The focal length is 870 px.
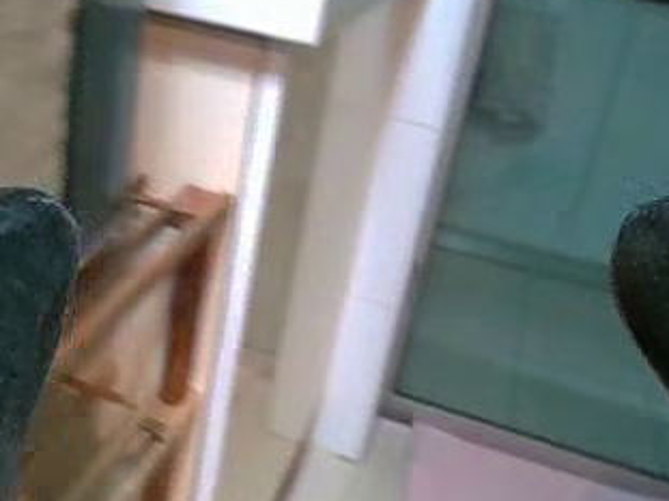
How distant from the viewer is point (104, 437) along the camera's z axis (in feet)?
2.17

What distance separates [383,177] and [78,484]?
597mm

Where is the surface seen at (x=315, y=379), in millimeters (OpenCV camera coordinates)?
(-28, 164, 1156)

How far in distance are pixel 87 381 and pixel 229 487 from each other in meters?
0.22

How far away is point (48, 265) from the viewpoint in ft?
0.30

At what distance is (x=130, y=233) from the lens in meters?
0.55

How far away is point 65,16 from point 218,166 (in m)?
0.27

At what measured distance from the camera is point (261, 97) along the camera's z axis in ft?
2.02

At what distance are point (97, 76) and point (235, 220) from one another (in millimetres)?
239

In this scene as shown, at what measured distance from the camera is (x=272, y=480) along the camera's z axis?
1.05 m

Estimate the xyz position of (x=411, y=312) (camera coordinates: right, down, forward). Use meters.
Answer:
(0.110, 0.088, 1.316)

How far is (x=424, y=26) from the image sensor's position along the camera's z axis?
101.9cm

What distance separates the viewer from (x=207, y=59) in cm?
60.6

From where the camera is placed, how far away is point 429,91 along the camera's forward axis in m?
1.05

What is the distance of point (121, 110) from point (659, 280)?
1.412 ft

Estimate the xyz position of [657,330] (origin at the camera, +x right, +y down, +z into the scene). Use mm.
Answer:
(34, 8, 97)

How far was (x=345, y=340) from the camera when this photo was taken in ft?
3.95
